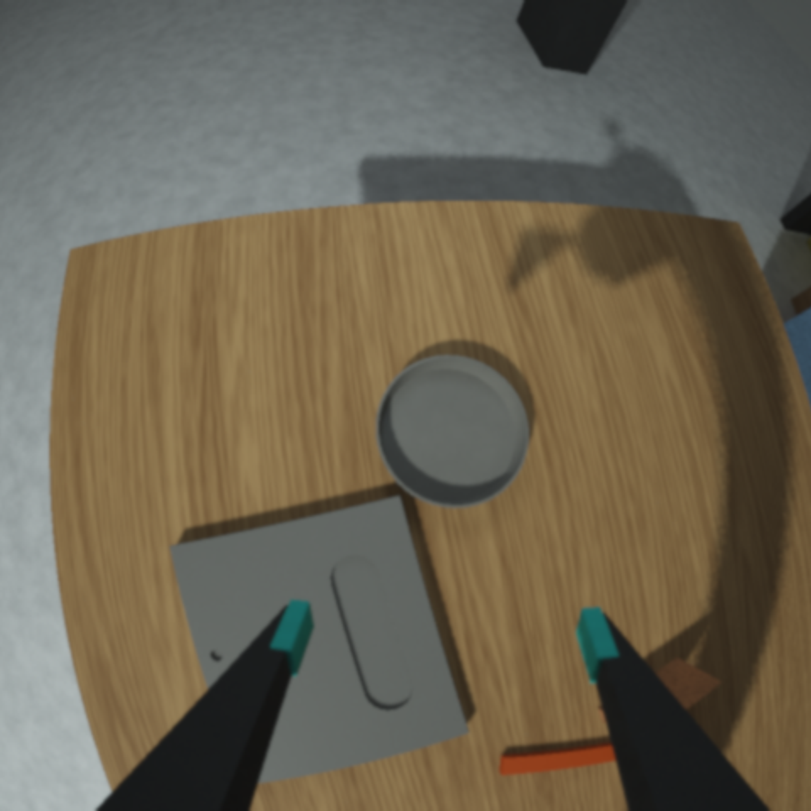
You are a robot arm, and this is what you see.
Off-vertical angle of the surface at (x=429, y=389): 90°
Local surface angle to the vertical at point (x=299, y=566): 90°
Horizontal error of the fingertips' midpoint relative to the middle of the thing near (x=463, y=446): 12 centimeters
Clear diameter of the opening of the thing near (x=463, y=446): 12 centimeters
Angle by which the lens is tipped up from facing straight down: 18°
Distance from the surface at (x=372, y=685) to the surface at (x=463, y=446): 20 centimeters
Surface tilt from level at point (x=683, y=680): 75°
